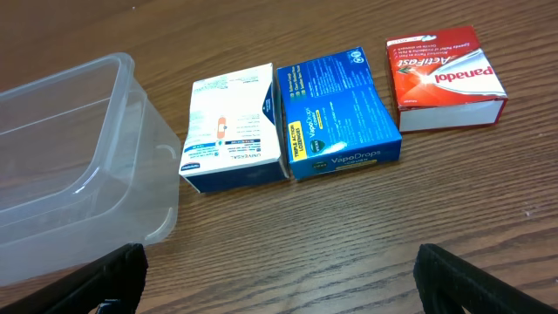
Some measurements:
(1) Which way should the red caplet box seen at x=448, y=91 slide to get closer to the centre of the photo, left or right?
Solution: left
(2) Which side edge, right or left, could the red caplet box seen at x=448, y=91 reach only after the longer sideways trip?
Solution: left
